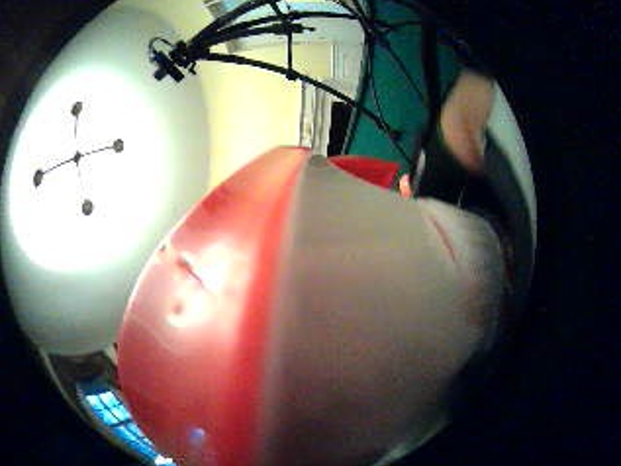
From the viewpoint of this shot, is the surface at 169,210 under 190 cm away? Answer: No
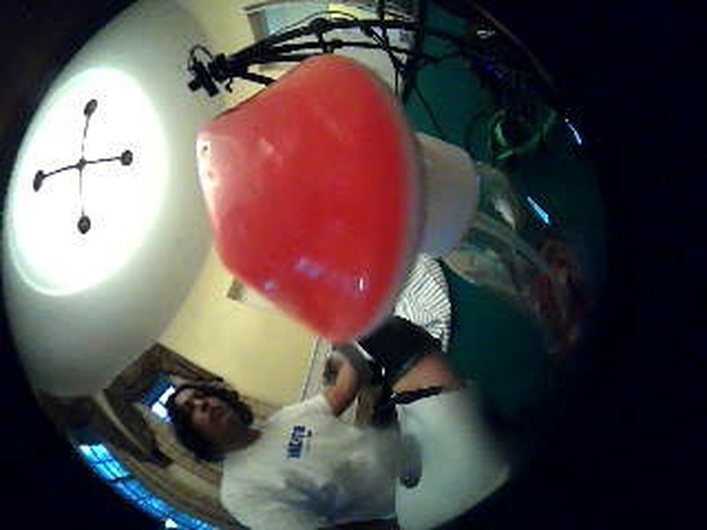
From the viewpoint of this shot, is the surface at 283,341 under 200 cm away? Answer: No
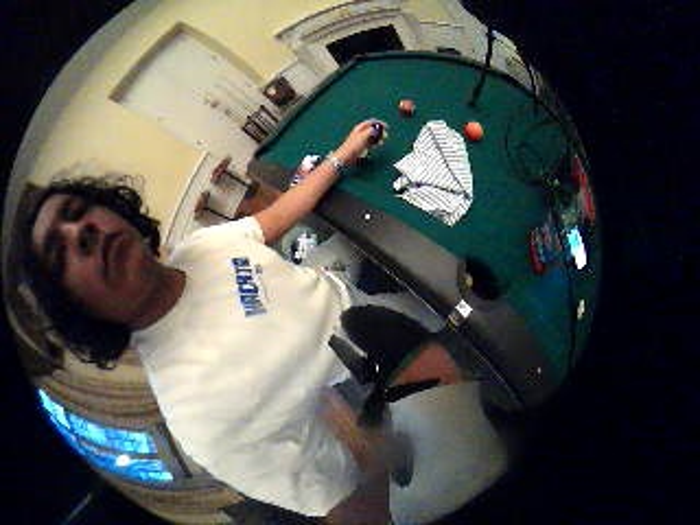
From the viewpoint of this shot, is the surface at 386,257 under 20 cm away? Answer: No
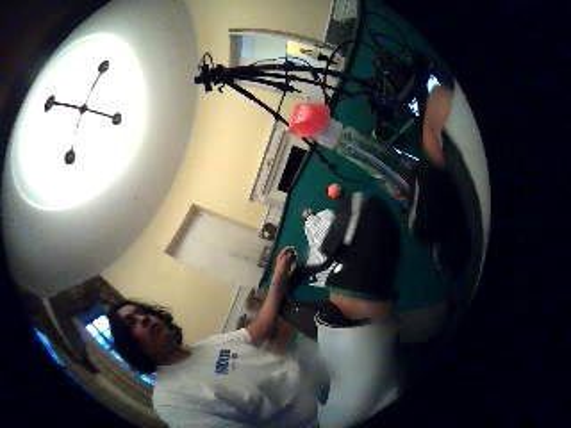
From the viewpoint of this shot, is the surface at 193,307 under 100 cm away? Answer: No
